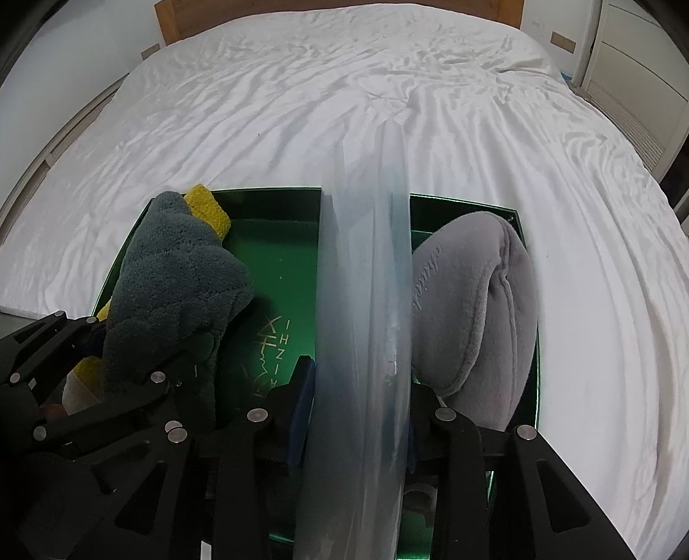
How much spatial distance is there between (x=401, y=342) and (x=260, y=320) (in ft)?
0.304

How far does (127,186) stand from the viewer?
0.782 ft

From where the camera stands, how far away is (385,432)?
0.274ft

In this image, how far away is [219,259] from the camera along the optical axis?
0.138 metres

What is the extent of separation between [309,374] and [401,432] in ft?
0.128

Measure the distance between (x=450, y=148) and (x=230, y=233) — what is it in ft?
0.687

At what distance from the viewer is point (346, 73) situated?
0.326m

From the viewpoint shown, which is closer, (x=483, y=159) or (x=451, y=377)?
(x=451, y=377)

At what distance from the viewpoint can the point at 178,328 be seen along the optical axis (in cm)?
11.9

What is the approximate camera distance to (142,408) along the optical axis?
0.084m

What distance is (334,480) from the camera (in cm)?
8.0

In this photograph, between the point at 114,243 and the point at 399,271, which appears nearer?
the point at 399,271

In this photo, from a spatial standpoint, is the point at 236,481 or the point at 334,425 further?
the point at 334,425

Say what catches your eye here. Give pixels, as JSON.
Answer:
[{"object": "grey plush cushion", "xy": [475, 310]}]

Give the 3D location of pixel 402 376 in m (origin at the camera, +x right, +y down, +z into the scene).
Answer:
(0.020, 0.033, 0.093)

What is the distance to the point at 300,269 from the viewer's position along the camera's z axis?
0.175 metres

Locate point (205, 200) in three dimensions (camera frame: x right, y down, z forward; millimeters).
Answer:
(-94, -54, 170)

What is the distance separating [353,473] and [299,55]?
566 mm
